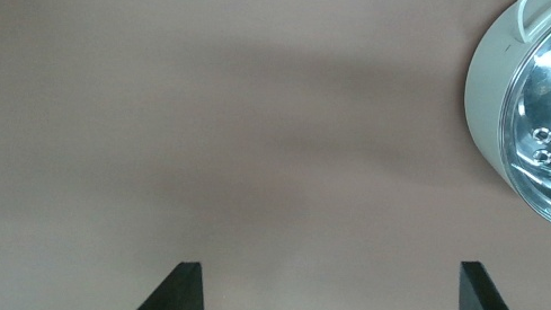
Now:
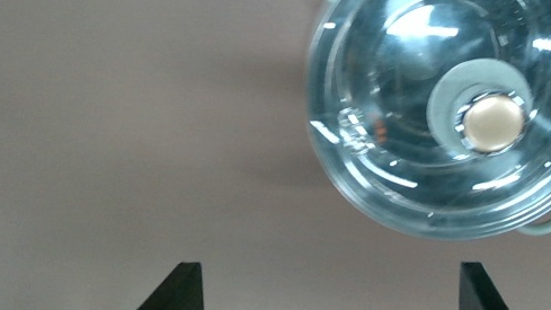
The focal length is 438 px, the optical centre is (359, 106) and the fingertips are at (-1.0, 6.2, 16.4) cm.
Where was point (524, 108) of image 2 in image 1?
out of view
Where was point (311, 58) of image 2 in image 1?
[511, 86]
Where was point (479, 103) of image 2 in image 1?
out of view
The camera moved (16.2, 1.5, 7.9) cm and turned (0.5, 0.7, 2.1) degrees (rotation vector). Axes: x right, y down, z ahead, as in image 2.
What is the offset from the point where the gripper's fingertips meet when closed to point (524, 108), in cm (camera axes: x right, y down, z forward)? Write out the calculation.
Match in image 1: out of view, so can't triangulate
Depth by eye ≈ 27.5 cm
Right of the camera = (x - centre x) * depth / focal length = (524 - 359) * 27.5 / 438 = 10.4 cm
Down from the camera = (y - centre y) * depth / focal length = (108 - 106) * 27.5 / 438 = 0.1 cm
Offset = (right, down, depth) - fingertips = (10.4, 0.1, 27.5) - (-1.0, 6.2, 16.4) = (11.4, -6.1, 11.1) cm
Between the fingers? no
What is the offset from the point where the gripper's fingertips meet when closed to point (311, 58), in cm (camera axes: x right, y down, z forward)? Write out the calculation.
Match in image 1: (511, 86)
Lens distortion: small
Corrected for the turn = (511, 86) rotated by (-0.5, -0.7, -2.1) degrees = (504, 84)
Disparity in x = 504 - 311 = 193 px
Pixels from centre = 504 - 359 = 145 px
Depth = (focal length * move right - pixels from centre * move ahead) / disparity = (438 * 16.2 - 145 * 7.9) / 193 = (7095.6 - 1145.5) / 193 = 5950.1 / 193 = 30.8 cm
Right of the camera = (x - centre x) * depth / focal length = (311 - 359) * 30.8 / 438 = -3.4 cm
Down from the camera = (y - centre y) * depth / focal length = (58 - 106) * 30.8 / 438 = -3.4 cm
Offset = (right, down, depth) - fingertips = (-3.4, -3.4, 30.8) - (-1.0, 6.2, 16.4) = (-2.4, -9.6, 14.4) cm
Between the fingers? no
